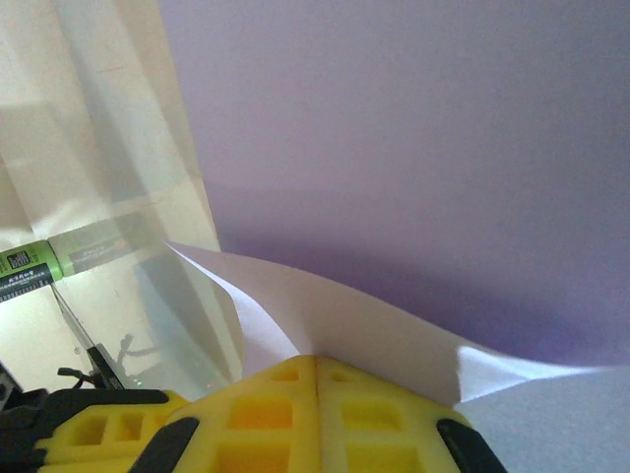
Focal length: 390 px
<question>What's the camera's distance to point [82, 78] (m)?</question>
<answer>0.150</answer>
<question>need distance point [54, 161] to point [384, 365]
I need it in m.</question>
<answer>0.262</answer>
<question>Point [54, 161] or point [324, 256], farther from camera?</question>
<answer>point [54, 161]</answer>
